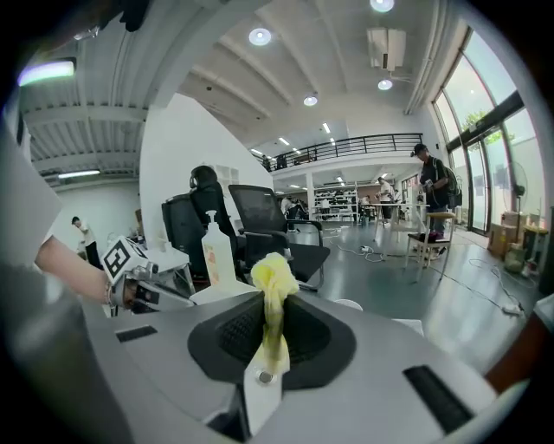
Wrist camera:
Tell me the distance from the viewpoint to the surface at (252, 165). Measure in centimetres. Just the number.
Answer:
362
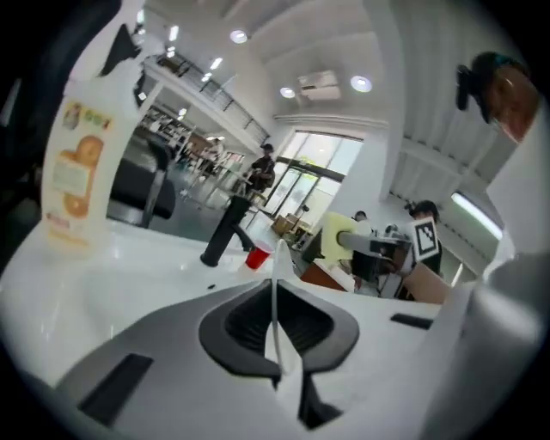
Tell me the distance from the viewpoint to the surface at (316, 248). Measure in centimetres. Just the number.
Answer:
292
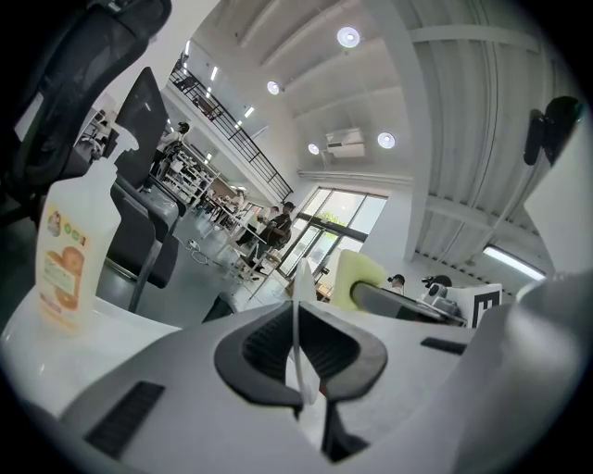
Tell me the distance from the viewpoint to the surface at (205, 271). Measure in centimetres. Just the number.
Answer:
157
